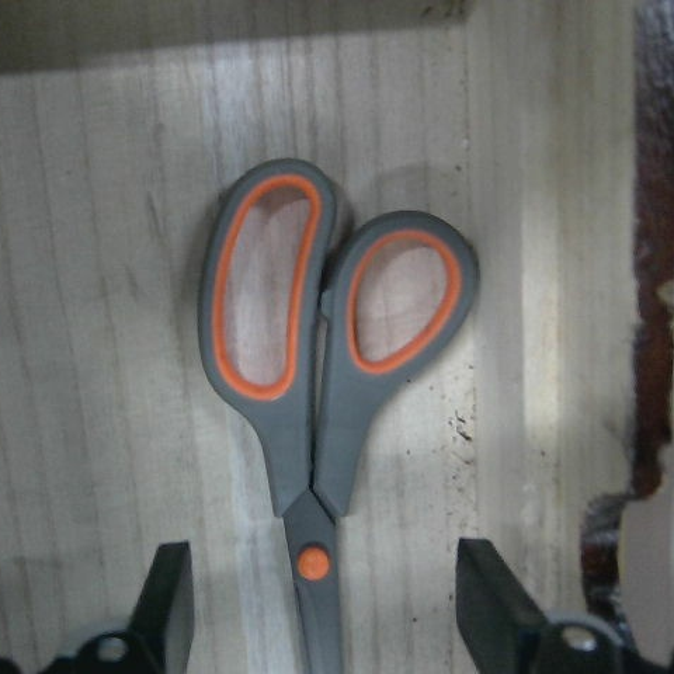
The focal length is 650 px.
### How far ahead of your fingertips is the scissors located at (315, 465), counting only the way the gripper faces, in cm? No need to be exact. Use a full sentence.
The forward offset of the scissors located at (315, 465) from the gripper's fingertips along the gripper's axis is 4 cm.

